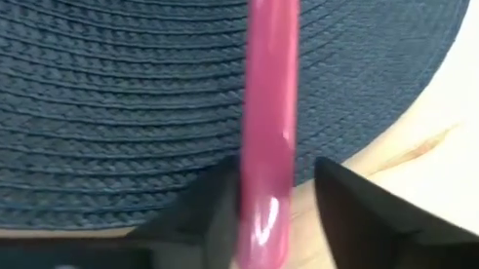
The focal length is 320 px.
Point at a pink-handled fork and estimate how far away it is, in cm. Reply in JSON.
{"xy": [269, 112], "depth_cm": 9.3}
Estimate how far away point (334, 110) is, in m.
0.123
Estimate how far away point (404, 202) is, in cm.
7.2
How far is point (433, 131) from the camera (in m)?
0.147
